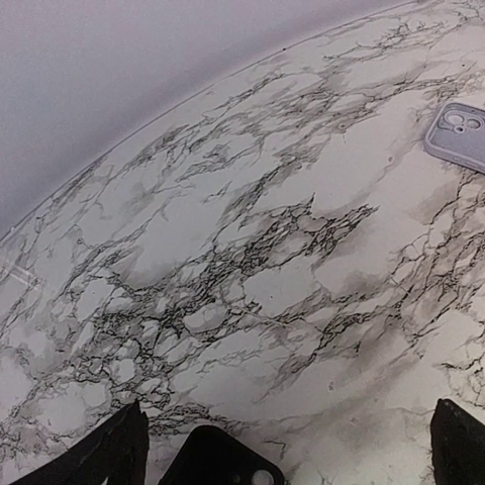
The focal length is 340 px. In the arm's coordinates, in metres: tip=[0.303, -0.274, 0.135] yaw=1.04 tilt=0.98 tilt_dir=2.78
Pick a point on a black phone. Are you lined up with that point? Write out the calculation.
Black phone: at (210, 459)
Where the gripper would land if lowered vertically: (340, 427)
Gap right in the image: about -0.090 m
Gap up in the image: about -0.023 m
Image right, in the arm's axes = (cos(yaw), sin(yaw)) = (cos(1.04), sin(1.04)) = (0.506, 0.862)
Image up, in the arm's axes = (-sin(yaw), cos(yaw)) = (-0.862, 0.506)
Move = gap right * image right + gap up * image up = -0.090 * (0.506, 0.862) + (-0.023) * (-0.862, 0.506) = (-0.026, -0.089) m
Goal = tip + move = (0.303, -0.274) + (-0.026, -0.089) = (0.277, -0.363) m
Distance to move = sqrt((-0.026)^2 + (-0.089)^2) = 0.093 m
Lined up (within 0.02 m)? 0.093 >= 0.02, so no
